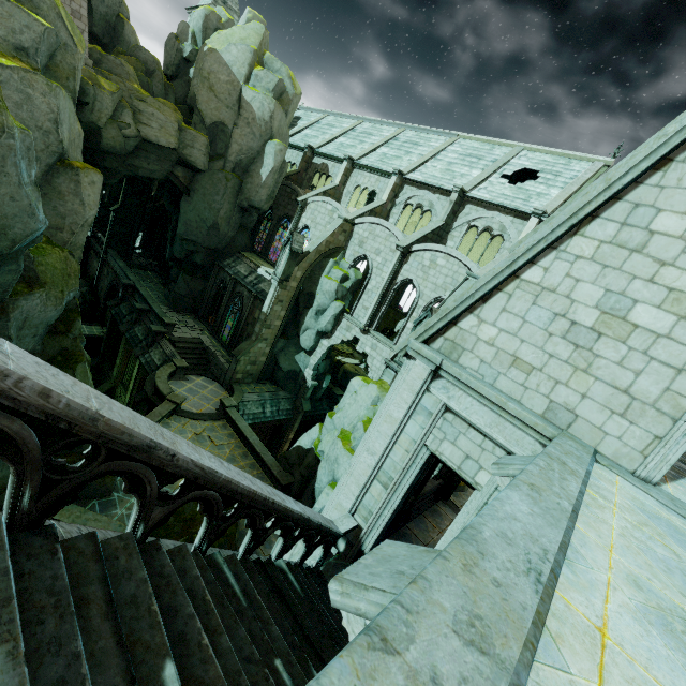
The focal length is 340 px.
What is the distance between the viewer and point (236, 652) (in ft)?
10.9

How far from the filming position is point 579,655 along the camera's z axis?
176cm

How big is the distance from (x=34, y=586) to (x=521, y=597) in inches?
118

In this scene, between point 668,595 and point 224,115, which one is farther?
point 224,115

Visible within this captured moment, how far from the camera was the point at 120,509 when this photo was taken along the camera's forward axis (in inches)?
579

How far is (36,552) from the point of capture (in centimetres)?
240

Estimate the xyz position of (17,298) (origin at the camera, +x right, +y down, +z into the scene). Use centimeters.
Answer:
(-1067, -146, 1125)

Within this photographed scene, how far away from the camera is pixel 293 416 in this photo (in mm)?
29297

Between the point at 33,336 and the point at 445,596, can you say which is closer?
the point at 445,596

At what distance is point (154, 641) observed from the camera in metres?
2.60

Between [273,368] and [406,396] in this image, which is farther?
[273,368]

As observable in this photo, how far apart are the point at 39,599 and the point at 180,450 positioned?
1203 mm

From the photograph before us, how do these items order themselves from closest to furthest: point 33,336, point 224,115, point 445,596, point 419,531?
point 445,596 < point 419,531 < point 33,336 < point 224,115

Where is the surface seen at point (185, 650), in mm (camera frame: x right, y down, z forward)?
(-1287, 2516, 2811)

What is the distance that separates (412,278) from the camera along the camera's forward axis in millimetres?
23156

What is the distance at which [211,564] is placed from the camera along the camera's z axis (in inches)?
166

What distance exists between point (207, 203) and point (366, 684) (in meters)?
31.5

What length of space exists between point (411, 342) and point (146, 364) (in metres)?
25.2

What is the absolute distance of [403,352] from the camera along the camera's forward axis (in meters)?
7.59

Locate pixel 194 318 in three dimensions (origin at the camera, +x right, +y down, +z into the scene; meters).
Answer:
(-14.11, -2.29, 32.59)

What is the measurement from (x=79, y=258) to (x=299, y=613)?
18.1m

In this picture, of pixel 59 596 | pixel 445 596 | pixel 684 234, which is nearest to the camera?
pixel 445 596

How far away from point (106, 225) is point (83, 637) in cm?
5024
